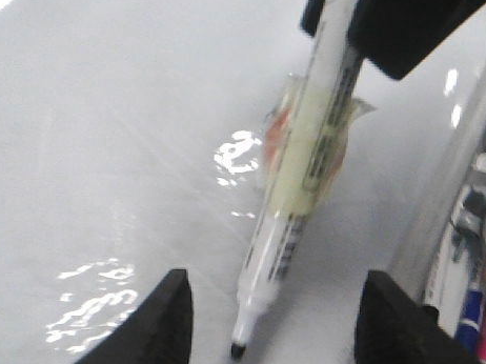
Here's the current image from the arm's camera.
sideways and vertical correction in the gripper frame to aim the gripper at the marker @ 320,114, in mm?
You'd move 15 millimetres right and 30 millimetres up.
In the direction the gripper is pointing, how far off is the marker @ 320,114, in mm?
52 millimetres more.
